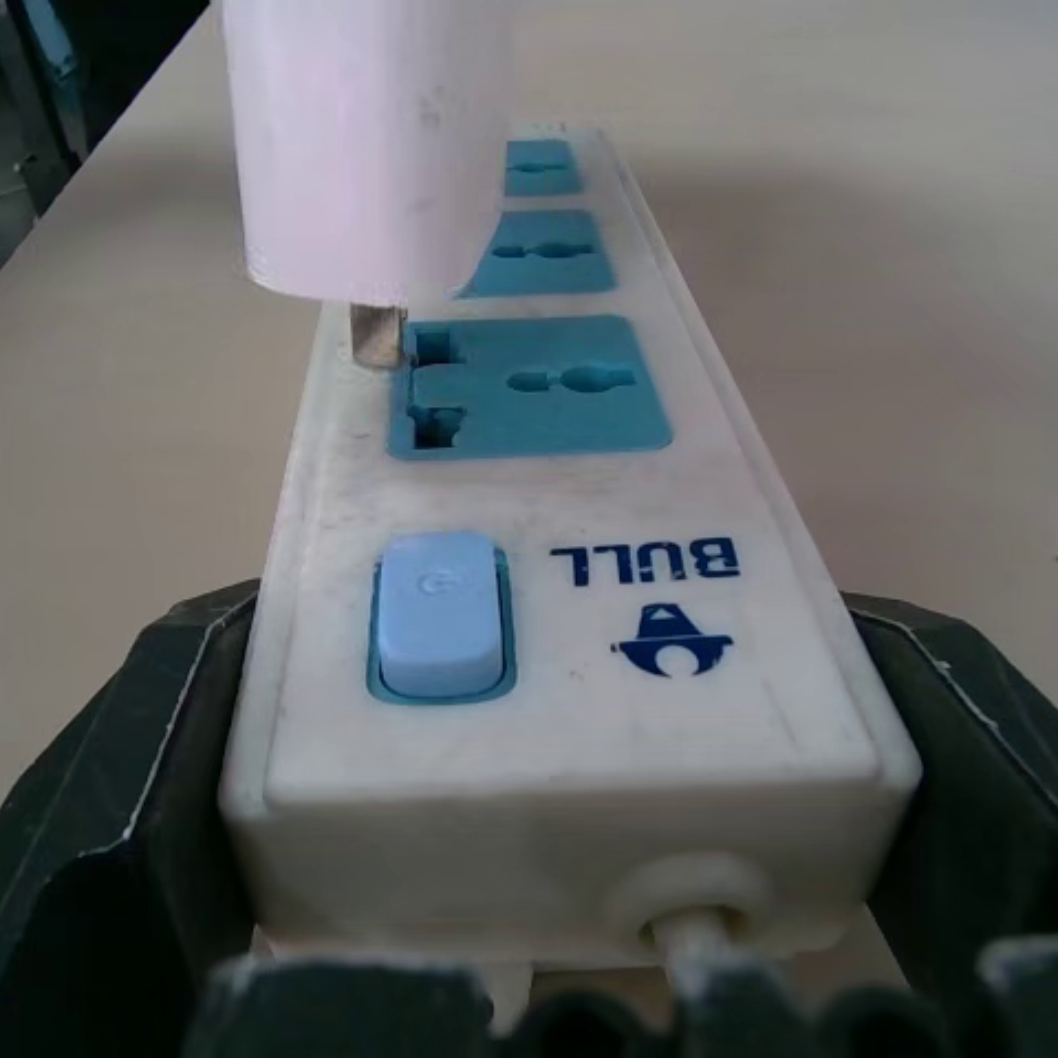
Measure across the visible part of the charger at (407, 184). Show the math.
Real span ≈ 2.5 cm
Endpoints: (239, 184), (501, 184)
Apparent span = 501 - 239 = 262 px
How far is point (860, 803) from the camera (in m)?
0.066
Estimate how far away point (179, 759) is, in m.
0.064
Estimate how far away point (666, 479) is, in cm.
9.1
